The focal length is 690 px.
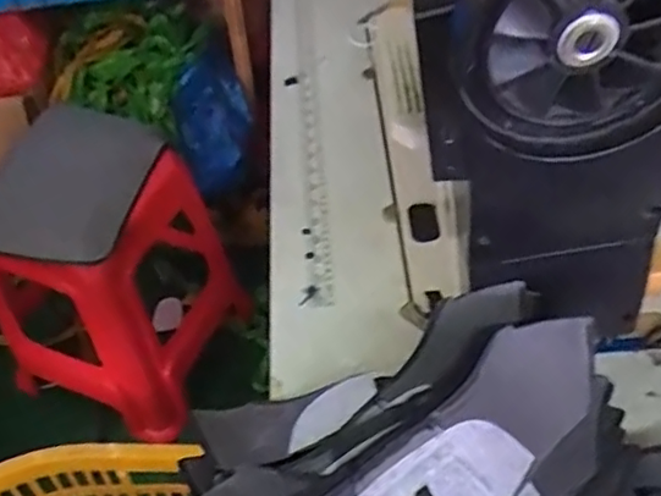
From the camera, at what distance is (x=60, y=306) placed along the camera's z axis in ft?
5.58

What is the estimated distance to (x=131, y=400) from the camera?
150.7 cm

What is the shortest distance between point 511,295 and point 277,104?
455 mm

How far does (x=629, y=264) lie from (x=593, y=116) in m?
0.22

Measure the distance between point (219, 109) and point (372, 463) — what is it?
1.37 meters

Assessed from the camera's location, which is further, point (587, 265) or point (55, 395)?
point (55, 395)

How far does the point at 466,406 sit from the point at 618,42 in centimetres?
25.6

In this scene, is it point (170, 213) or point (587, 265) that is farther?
point (170, 213)

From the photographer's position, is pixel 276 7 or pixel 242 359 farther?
pixel 242 359

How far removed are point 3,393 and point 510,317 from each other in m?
1.47

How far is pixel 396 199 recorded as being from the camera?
0.72 metres

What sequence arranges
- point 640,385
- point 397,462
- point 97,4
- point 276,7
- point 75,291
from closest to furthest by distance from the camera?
point 397,462
point 640,385
point 276,7
point 75,291
point 97,4

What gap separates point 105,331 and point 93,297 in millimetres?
101

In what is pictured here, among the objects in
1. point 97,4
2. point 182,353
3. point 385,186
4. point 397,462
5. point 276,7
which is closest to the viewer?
point 397,462

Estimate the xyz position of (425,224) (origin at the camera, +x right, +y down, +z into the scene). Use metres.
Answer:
(0.097, -0.024, 0.708)

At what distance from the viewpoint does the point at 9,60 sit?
1970 millimetres

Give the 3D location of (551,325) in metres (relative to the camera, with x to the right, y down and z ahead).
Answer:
(0.150, 0.053, 0.475)

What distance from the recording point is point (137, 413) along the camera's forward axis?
152.9 cm

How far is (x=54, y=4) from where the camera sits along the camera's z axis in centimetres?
199.8

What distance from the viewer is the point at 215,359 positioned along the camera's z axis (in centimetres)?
158.2

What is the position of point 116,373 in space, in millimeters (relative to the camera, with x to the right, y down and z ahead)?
(-452, 265, 1457)

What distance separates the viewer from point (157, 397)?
1480 millimetres

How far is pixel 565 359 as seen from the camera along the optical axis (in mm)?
473
